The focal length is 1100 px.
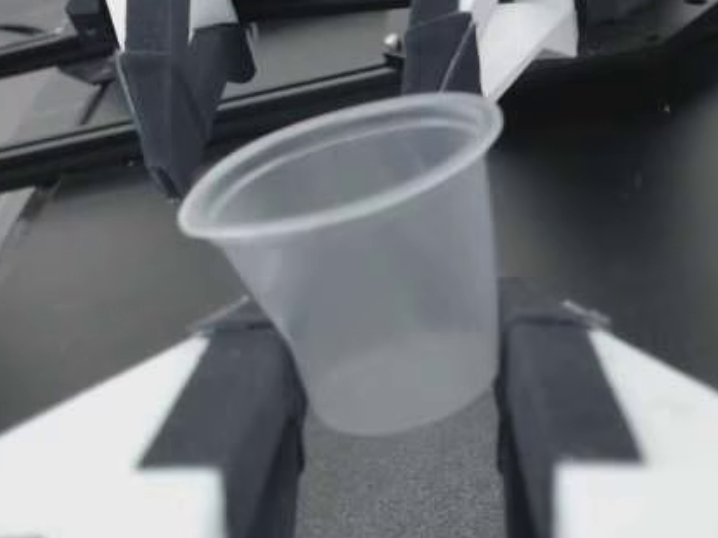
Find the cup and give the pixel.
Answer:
[360,270]

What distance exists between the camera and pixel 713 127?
0.51 m

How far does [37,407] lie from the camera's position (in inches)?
18.80

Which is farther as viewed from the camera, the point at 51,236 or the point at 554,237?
the point at 51,236

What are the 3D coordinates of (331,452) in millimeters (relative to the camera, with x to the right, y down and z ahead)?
(-10, 67, 403)

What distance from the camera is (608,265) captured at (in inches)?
17.48

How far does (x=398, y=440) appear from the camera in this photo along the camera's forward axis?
0.40 metres

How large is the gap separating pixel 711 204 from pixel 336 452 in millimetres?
190

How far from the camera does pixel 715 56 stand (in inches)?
22.12

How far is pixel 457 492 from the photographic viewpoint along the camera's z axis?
36.9cm

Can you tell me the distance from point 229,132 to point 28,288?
149 millimetres

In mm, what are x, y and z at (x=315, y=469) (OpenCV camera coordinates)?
(-16, 73, 397)

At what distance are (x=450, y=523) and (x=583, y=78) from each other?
279 mm

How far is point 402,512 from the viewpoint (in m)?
0.37

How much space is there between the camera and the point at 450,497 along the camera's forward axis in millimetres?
368

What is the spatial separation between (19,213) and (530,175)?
30.8 centimetres
